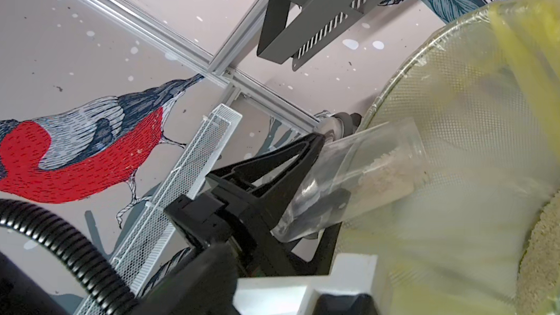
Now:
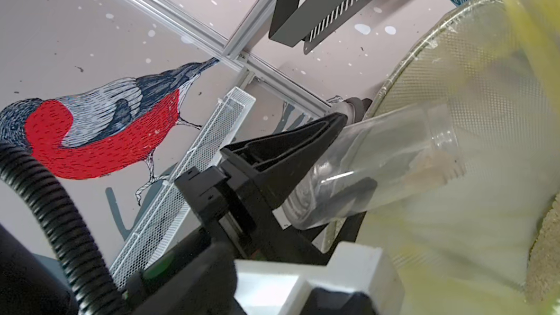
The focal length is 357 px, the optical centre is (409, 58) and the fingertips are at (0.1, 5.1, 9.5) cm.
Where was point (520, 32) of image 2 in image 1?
[506, 49]
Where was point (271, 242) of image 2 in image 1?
[269, 258]
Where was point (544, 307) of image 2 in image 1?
out of view
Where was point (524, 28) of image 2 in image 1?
[510, 46]
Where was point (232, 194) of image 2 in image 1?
[235, 219]
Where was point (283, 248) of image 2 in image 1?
[279, 262]
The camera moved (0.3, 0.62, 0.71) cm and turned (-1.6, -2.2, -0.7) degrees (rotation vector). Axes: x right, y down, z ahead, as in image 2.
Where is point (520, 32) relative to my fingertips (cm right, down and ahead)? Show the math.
Same point in image 1: (506, 49)
Lens distortion: small
With the camera's turn undone = (506, 49) rotated by (1.6, 2.2, 0.7) degrees = (521, 40)
Parallax in y = 40 - 32 = 8 px, too small to triangulate
Depth ≈ 30.2 cm
Right of the camera ≈ 9.3 cm
Down from the camera ≈ -2.0 cm
From the fingertips = (right, down, depth) - fingertips = (9.3, -2.0, 30.2) - (0.1, 5.1, 9.5) = (9.2, -7.1, 20.7) cm
Between the fingers? no
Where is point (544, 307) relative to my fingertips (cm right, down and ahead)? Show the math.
Same point in image 1: out of view, so can't triangulate
Depth ≈ 14.0 cm
Right of the camera ≈ 5.3 cm
Down from the camera ≈ 9.2 cm
From the fingertips = (right, down, depth) - fingertips = (5.3, 9.2, 14.0) - (0.1, 5.1, 9.5) = (5.2, 4.1, 4.5) cm
Between the fingers? no
